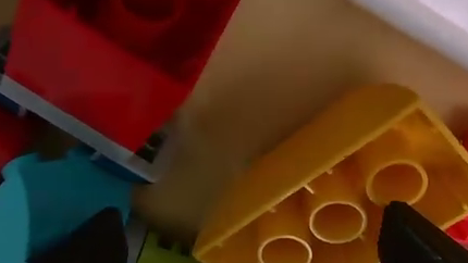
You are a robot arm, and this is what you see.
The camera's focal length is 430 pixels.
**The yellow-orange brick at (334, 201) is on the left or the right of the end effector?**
right

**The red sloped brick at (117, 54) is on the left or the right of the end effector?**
left

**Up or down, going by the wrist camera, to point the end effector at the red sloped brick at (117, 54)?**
up

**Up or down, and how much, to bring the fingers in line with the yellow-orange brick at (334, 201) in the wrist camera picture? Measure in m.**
up: 0.007

